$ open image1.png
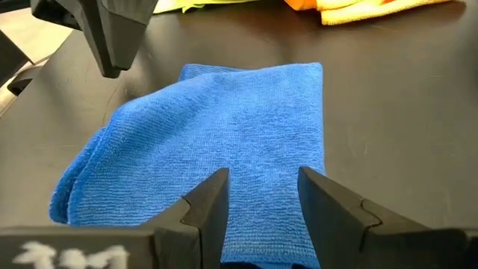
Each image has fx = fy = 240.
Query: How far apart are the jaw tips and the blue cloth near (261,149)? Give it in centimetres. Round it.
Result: 5 centimeters.
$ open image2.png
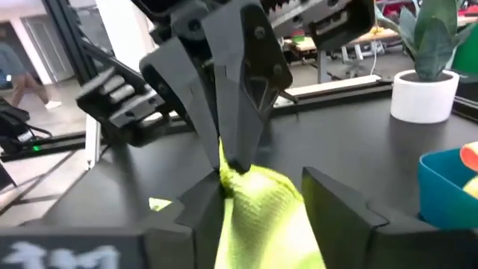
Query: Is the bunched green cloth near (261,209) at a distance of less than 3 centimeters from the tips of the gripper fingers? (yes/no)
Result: Yes.
